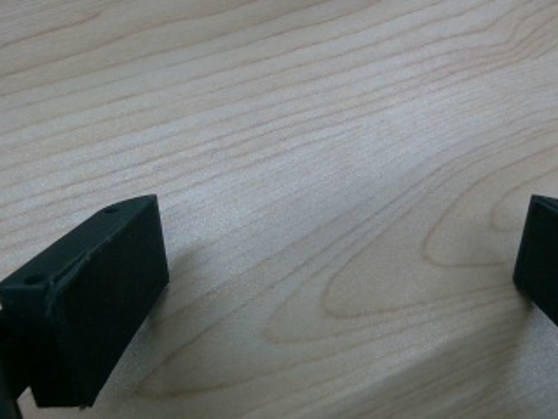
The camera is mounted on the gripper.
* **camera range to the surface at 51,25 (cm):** 14
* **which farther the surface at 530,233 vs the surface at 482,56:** surface at 482,56
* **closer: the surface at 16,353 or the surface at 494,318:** surface at 16,353
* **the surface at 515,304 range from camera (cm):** 9
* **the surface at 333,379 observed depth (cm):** 9
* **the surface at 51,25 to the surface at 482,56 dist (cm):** 16
